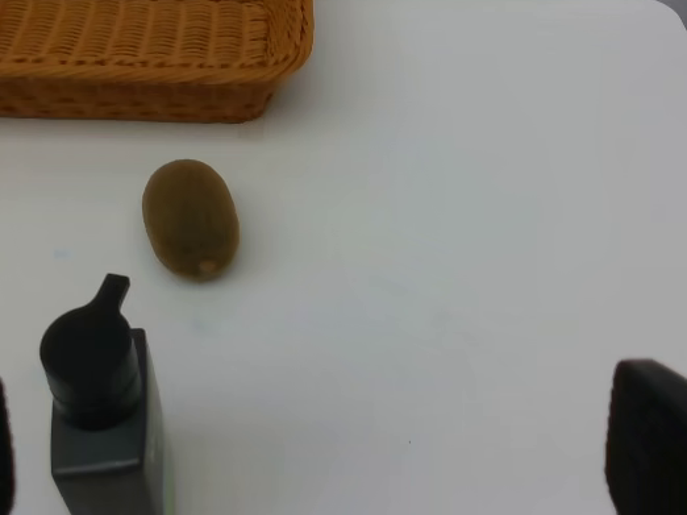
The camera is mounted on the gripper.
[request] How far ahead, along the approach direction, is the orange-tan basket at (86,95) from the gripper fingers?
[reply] approx. 42.1 centimetres
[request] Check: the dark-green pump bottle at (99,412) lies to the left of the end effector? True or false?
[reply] true
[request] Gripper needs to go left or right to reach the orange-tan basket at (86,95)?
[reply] left
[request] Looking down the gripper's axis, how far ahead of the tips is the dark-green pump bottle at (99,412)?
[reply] approx. 12.8 centimetres
